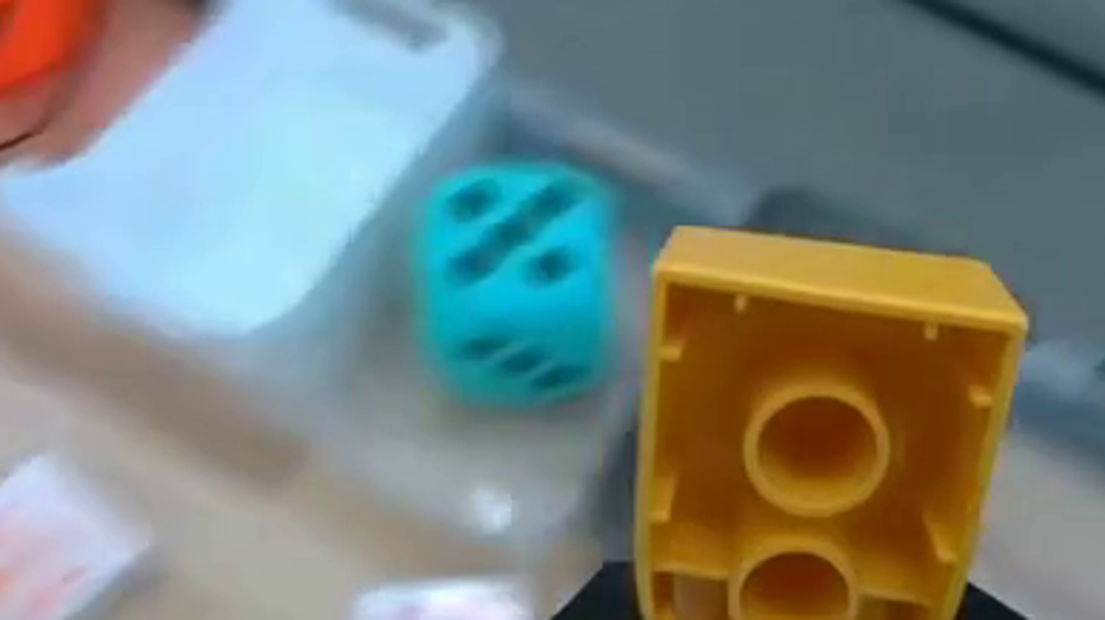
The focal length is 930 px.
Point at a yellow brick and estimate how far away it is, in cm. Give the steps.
Pixel: (815, 512)
Edges: (635, 528), (973, 561)
Size in the image = √((973 − 635)² + (561 − 528)²) = 340 px
Real size ≈ 3.2 cm
Depth = focal length × real size / size in the image = 930 × 3.2 / 340 = 8.8 cm
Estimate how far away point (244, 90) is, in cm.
47.7
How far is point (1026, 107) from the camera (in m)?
1.705
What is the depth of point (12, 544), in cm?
37.5
